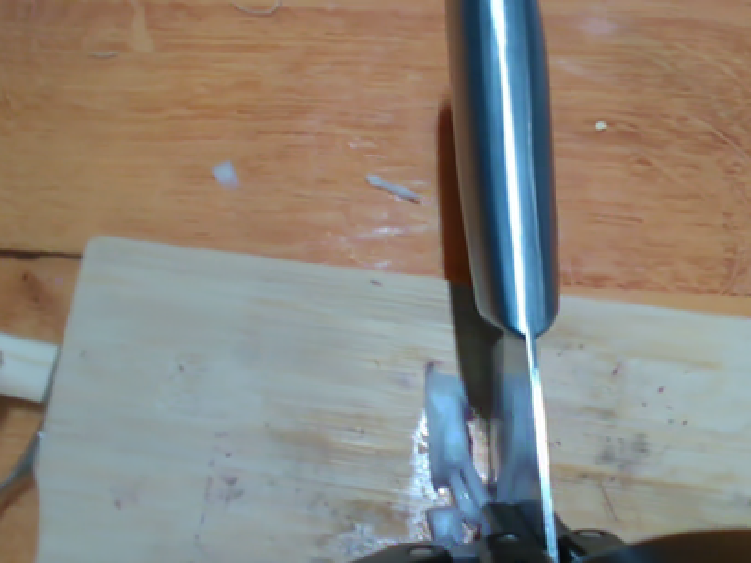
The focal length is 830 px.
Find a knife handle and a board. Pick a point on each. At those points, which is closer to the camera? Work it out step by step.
Knife handle: at (505, 179), depth: about 18.4 cm
Board: at (236, 470), depth: about 26.0 cm
Comparison: 18.4 < 26.0
Closer to the camera: knife handle
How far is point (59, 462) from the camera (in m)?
0.263
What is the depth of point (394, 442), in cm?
25.9
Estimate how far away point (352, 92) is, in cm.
30.5
